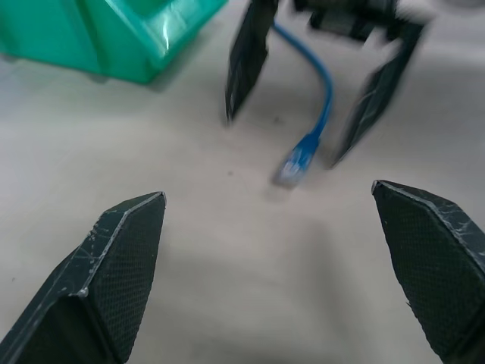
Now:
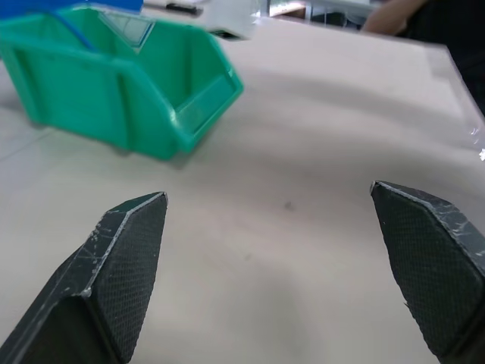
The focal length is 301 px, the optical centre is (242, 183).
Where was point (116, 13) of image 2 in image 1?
out of view
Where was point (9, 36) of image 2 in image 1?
out of view
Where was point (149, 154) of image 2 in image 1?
[126, 79]
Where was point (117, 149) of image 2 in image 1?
[92, 76]
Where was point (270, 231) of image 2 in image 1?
[254, 150]
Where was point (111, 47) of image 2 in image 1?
out of view
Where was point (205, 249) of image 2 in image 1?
[183, 172]
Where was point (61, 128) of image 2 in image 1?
[32, 60]
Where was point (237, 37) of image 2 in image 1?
out of view
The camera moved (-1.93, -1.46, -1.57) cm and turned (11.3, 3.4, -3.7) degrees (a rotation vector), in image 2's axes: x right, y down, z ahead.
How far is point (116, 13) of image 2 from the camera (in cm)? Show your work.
Same point in image 1: out of view, so can't triangulate
Estimated depth ≈ 28.1 cm
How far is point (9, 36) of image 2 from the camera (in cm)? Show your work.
Same point in image 1: out of view, so can't triangulate
Estimated depth ≈ 21.4 cm
